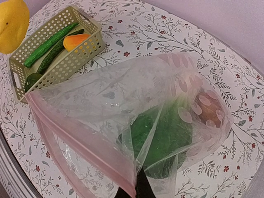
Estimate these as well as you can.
[request] How far away from the viewer does the bag at (124, 95) sit, in m?
[reply] 0.304 metres
[request] which is nearer, pixel (55, 192) or pixel (15, 69)
[reply] pixel (55, 192)
[request] More than 0.5 metres between the camera and pixel (130, 80)?
[reply] no
[request] What's the distance from my viewpoint to pixel (206, 107), in m?
[reply] 0.295 metres
[request] What's the depth of pixel (99, 41) in this frame, in m?
[reply] 0.346 metres
[request] Where along the depth axis is pixel (94, 54), counting from the camera, in m?
[reply] 0.371 metres
